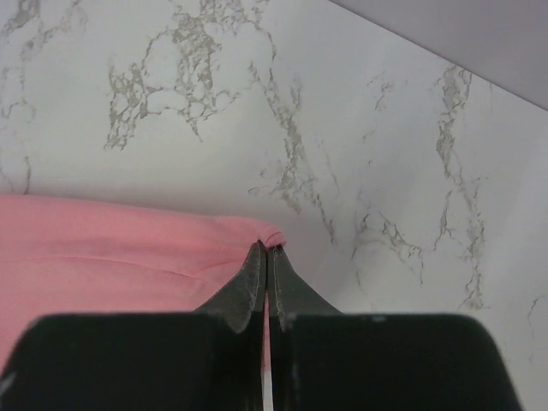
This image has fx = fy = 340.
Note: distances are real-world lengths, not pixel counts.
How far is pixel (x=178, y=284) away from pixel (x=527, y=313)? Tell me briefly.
About 21.7 cm, straight-line.

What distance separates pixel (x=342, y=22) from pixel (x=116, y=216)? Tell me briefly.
About 17.8 cm.

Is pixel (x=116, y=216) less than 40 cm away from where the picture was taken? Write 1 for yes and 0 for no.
1

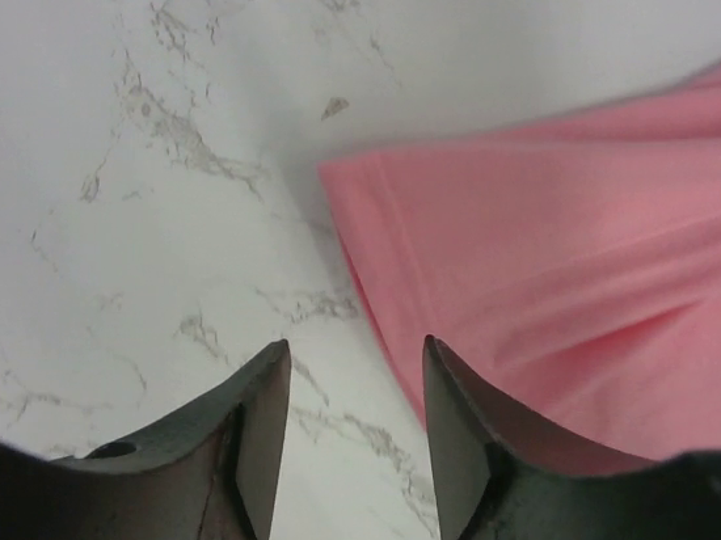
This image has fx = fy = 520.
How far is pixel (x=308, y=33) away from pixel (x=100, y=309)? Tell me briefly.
About 15.1 cm, straight-line.

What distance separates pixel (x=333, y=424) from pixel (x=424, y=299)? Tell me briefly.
About 7.1 cm.

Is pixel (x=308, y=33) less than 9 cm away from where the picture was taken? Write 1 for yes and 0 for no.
0

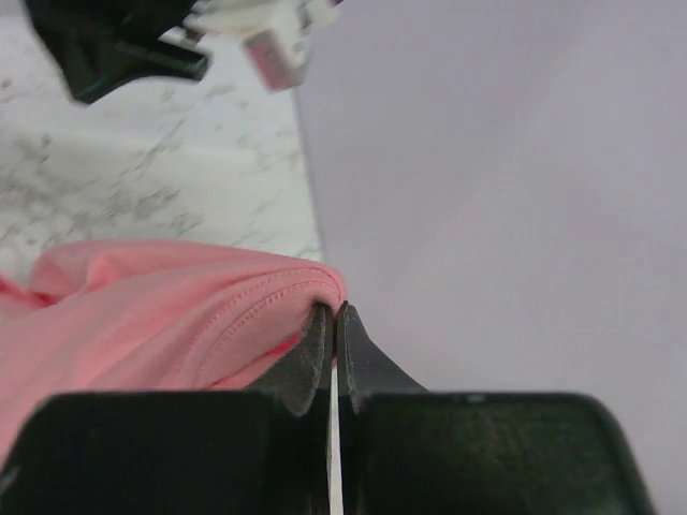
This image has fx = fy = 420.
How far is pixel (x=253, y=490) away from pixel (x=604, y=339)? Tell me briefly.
About 53.0 cm, straight-line.

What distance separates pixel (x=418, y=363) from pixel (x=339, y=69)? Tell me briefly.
About 48.6 cm.

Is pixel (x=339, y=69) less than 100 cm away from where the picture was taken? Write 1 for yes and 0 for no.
1

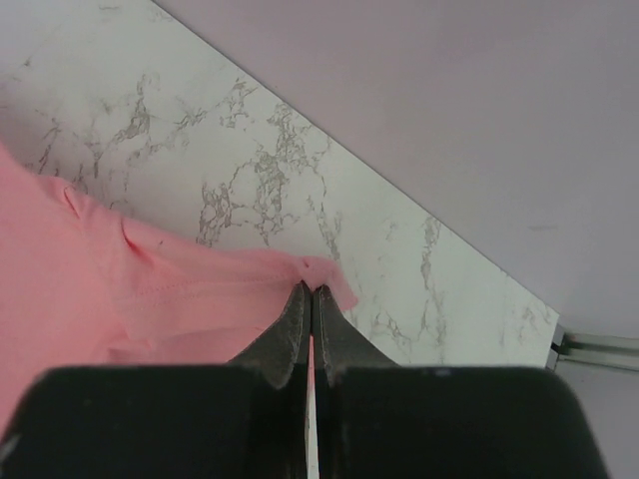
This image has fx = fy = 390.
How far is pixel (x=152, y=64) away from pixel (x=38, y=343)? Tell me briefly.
About 19.7 cm, straight-line.

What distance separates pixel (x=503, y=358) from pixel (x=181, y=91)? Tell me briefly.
About 37.9 cm.

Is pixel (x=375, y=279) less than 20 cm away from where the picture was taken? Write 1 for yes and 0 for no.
0

